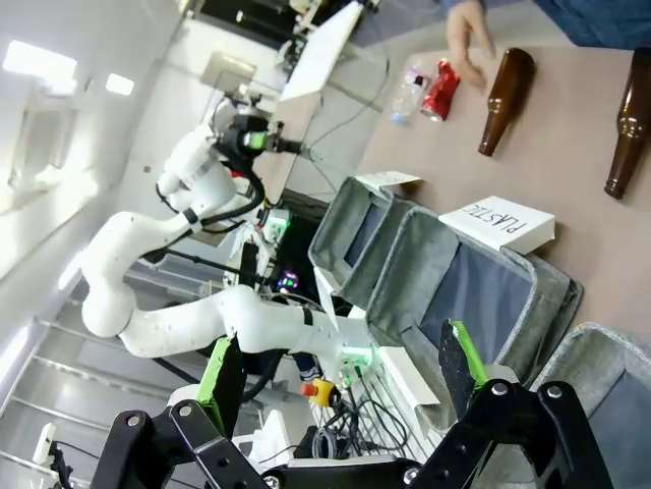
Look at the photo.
* **farther from viewpoint pixel (152, 97) vs pixel (76, 160):** pixel (152, 97)
* **Distance (pixel (47, 123), pixel (76, 160)):** 0.85 m
* **pixel (586, 466) distance to camera:** 0.06 m
* **farther of pixel (609, 406) and pixel (248, 250):** pixel (248, 250)
* **pixel (47, 123) depth:** 2.39 m
* **pixel (455, 310) z distance from camera:** 0.55 m
* **pixel (152, 97)–pixel (248, 250) distance:** 4.26 m
